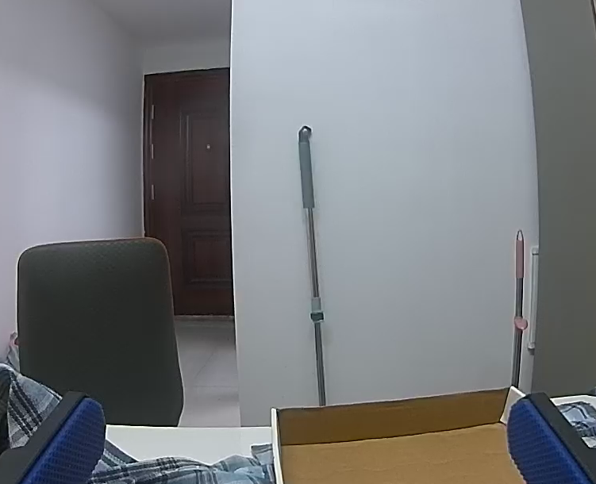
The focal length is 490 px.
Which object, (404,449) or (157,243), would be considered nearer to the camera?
(404,449)

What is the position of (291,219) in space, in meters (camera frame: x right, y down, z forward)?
(-0.019, -0.067, 1.440)

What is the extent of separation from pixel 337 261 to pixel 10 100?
6.181 feet

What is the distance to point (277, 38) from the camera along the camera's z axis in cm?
140.9

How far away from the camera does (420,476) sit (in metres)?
0.362

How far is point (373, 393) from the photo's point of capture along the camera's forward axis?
1460 millimetres

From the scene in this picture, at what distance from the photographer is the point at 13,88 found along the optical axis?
211.7 cm

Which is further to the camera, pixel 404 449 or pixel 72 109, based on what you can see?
pixel 72 109

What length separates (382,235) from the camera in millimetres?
1432

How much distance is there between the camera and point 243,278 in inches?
57.27

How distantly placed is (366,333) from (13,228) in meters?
1.860

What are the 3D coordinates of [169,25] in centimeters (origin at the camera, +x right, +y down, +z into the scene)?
(-105.7, -177.6, 363.4)

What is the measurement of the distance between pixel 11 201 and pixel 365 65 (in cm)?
185.3

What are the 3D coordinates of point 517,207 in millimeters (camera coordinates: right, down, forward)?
(681, -110, 1406)

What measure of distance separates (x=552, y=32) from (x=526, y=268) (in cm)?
72.7

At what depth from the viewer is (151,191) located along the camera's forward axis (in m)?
4.087

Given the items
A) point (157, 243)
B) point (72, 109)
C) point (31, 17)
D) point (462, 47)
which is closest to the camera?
point (157, 243)

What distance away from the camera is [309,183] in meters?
1.413

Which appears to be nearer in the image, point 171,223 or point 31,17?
point 31,17

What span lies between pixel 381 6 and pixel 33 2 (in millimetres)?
1997

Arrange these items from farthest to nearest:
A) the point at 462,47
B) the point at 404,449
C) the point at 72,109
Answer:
the point at 72,109 > the point at 462,47 > the point at 404,449

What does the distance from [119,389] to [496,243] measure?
3.749 feet

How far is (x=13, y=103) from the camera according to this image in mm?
2138
